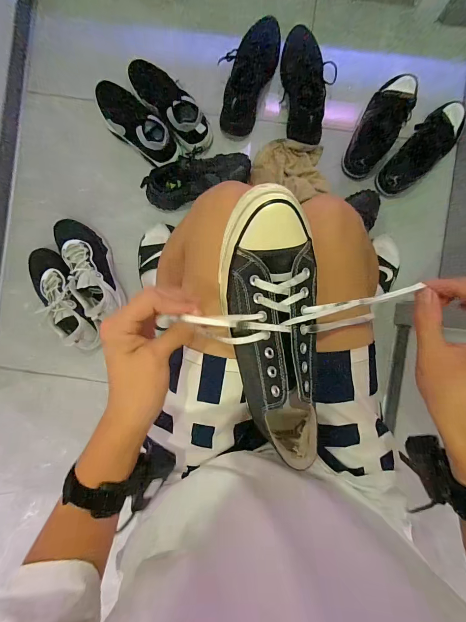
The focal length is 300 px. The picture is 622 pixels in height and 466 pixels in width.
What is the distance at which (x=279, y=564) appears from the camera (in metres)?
0.252

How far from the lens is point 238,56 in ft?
2.602

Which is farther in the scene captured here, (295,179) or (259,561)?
(295,179)

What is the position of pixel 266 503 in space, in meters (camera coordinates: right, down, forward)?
(0.035, 0.198, 0.309)

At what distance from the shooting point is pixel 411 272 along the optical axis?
35.27 inches

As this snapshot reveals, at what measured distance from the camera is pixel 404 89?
2.579 ft

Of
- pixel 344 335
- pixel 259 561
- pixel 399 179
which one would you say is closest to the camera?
pixel 259 561

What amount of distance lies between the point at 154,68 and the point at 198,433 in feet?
3.023

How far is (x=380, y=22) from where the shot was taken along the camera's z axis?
846 mm

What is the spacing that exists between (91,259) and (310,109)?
703mm

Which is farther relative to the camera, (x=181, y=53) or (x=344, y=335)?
(x=181, y=53)

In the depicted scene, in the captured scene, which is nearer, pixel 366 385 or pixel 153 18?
pixel 366 385

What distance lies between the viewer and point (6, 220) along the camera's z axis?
2.847 feet

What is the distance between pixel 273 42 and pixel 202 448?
0.992 metres

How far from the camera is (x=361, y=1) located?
826 mm

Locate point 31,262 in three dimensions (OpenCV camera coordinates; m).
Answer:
(-0.560, -0.135, 0.836)

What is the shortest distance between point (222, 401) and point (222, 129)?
2.578 feet

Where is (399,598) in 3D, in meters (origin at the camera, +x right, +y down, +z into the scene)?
(0.129, 0.222, 0.233)

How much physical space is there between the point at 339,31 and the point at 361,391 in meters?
1.053

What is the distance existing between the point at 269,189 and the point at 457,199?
0.802 metres

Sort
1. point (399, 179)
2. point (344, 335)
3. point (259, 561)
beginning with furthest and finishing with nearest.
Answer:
point (399, 179) > point (344, 335) > point (259, 561)

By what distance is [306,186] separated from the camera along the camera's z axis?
2.650 ft

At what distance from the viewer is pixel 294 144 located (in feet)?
2.749
